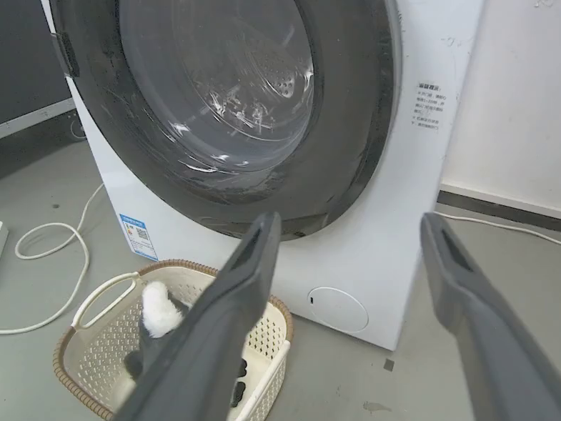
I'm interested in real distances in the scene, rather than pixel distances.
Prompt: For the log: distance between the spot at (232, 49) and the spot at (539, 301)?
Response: approx 78.7 centimetres

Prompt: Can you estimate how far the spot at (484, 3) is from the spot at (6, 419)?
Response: That's roughly 86.1 centimetres.

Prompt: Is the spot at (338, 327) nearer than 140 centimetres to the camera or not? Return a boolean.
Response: True

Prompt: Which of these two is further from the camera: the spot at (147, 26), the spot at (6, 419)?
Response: My answer is the spot at (6, 419).

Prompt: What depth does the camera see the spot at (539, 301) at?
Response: I'd estimate 69.5 centimetres.

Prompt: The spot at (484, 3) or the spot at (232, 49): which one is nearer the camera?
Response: The spot at (484, 3) sits closer.

